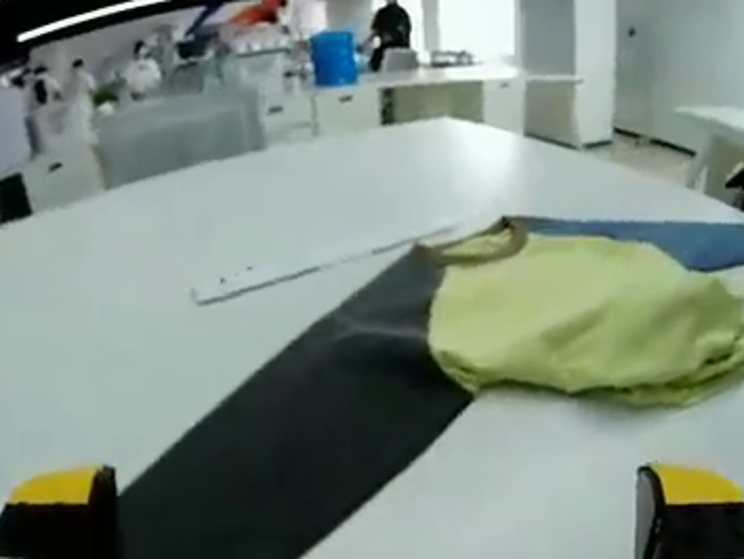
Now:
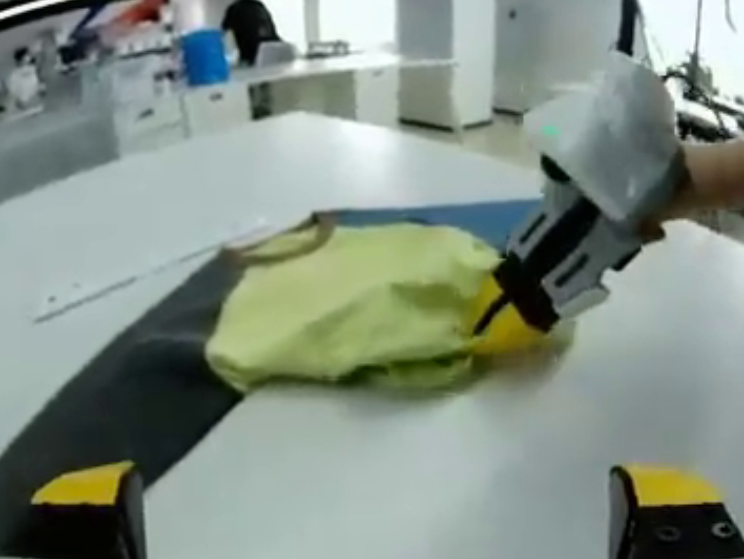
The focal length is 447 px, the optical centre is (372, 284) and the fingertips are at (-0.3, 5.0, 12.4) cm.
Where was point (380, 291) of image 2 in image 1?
[617, 304]
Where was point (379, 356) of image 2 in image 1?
[627, 372]
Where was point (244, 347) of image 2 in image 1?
[476, 348]
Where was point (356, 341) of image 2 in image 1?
[598, 354]
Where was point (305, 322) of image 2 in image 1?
[540, 329]
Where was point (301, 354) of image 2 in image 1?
[539, 361]
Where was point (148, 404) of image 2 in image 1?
[368, 397]
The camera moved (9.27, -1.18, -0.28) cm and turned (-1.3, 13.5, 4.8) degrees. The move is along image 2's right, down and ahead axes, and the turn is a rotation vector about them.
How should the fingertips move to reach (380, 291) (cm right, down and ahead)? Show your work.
Same point in image 1: (617, 304)
Lens distortion: too large to triangulate
Depth ≈ 31.2 cm
Right of the camera = (x − centre x) × depth ÷ focal length = (380 − 372) × 31.2 ÷ 447 = 0.6 cm
Down from the camera = (y − centre y) × depth ÷ focal length = (291 − 284) × 31.2 ÷ 447 = 0.5 cm
Offset = (right, down, depth) − fingertips = (0.6, 0.5, 31.2) − (-0.3, 5.0, 12.4) = (0.9, -4.5, 18.8) cm
Between the fingers? no
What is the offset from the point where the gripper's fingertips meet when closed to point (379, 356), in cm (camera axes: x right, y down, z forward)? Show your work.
Same point in image 1: (627, 372)
Lens distortion: too large to triangulate
Depth ≈ 28.9 cm
Right of the camera = (x − centre x) × depth ÷ focal length = (379 − 372) × 28.9 ÷ 447 = 0.5 cm
Down from the camera = (y − centre y) × depth ÷ focal length = (356 − 284) × 28.9 ÷ 447 = 4.7 cm
Offset = (right, down, depth) − fingertips = (0.5, 4.7, 28.9) − (-0.3, 5.0, 12.4) = (0.8, -0.3, 16.5) cm
Between the fingers? no
